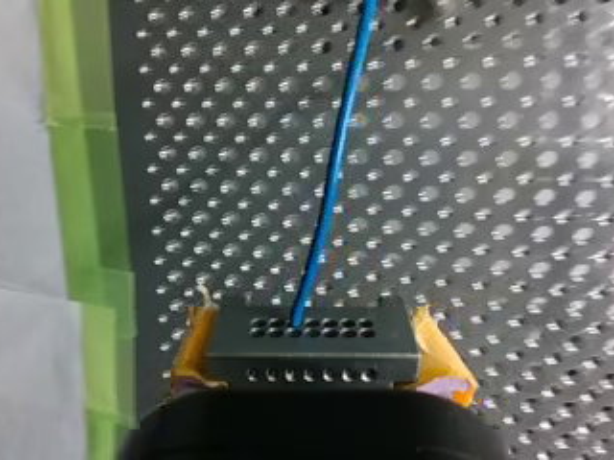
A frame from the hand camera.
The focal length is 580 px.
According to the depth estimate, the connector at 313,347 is 11.7 cm from the camera.
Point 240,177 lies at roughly 35.0 cm from the camera.
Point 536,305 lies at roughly 32.3 cm from the camera.
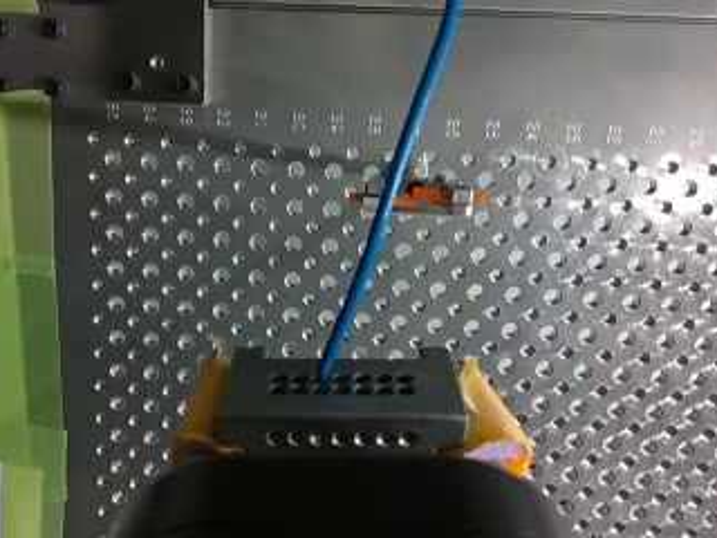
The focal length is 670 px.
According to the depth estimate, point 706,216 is 35.2 cm from the camera.
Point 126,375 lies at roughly 38.4 cm from the camera.
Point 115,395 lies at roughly 38.7 cm from the camera.
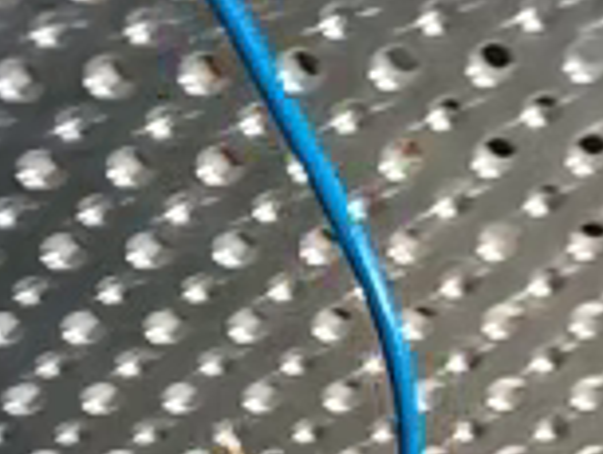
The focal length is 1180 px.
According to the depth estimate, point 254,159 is 26.4 cm from the camera.
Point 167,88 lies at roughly 26.1 cm from the camera.
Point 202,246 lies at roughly 27.6 cm from the camera.
